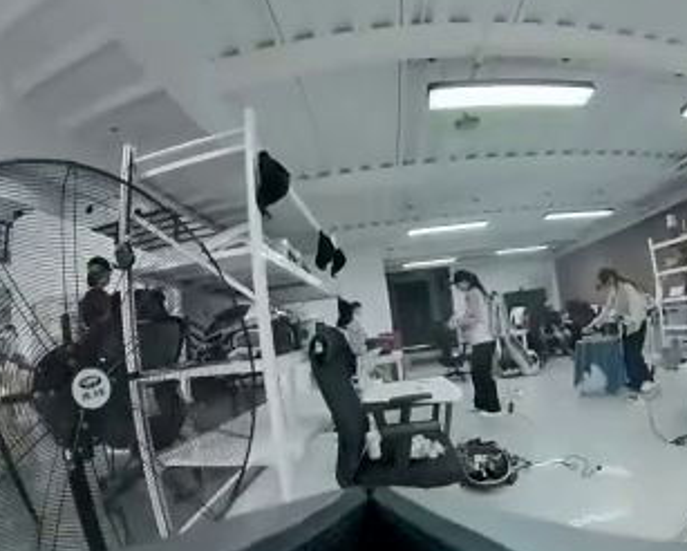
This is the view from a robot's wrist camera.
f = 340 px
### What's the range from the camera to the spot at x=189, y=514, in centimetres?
138.3 cm.

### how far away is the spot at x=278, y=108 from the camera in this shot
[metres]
2.700 m.

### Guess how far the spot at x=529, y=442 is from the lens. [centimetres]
240.7 cm.

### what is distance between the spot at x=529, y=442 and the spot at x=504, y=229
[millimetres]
3822 mm.

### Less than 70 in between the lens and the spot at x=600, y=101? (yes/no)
No.

